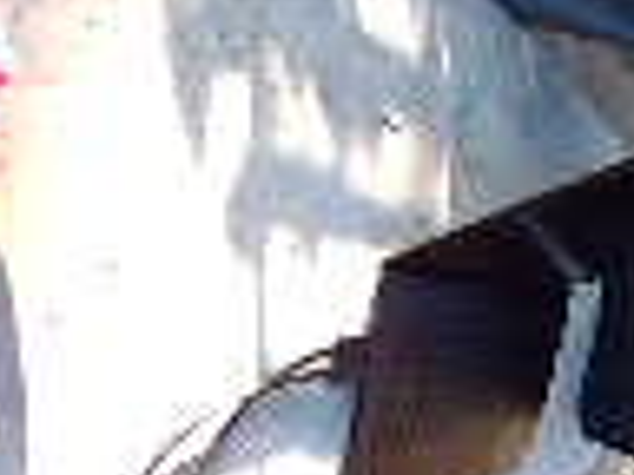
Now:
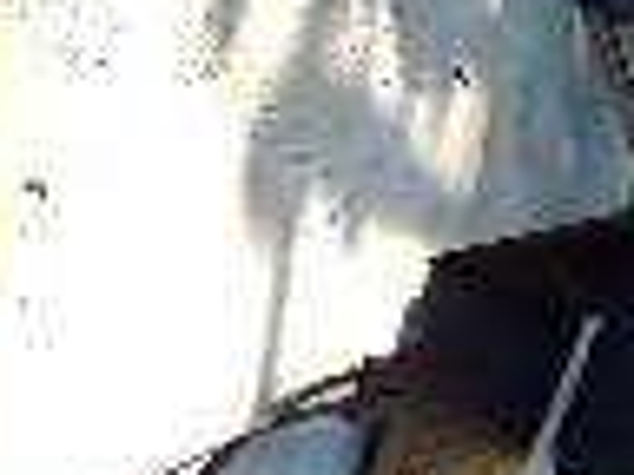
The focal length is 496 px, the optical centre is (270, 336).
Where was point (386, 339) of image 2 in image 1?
[356, 323]
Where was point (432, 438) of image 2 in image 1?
[419, 394]
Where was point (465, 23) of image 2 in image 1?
[389, 81]
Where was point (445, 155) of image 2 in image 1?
[385, 186]
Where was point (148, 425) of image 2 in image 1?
[184, 385]
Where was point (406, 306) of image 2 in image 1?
[369, 298]
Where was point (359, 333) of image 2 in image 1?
[332, 321]
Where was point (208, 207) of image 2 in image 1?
[206, 255]
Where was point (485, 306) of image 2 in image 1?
[444, 290]
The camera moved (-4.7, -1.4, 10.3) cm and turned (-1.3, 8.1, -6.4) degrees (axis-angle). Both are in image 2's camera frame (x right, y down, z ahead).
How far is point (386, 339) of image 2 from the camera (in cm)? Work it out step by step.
In image 1: (356, 323)
Lens distortion: small
Corrected for the turn = (356, 323) rotated by (1.3, -8.1, 6.4) degrees = (287, 318)
Disparity in x = 287 - 386 = -99 px
Pixels from centre = 287 - 270 = 17 px
Depth = (focal length * move right - pixels from centre * move ahead) / disparity = (496 * (-4.7) - 17 * 10.3) / (-99) = (-2331.2 - 175.1) / (-99) = -2506.3 / (-99) = 25.3 cm
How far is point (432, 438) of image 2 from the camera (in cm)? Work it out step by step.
In image 1: (419, 394)
Lens distortion: too large to triangulate
Depth by eye: about 30.5 cm
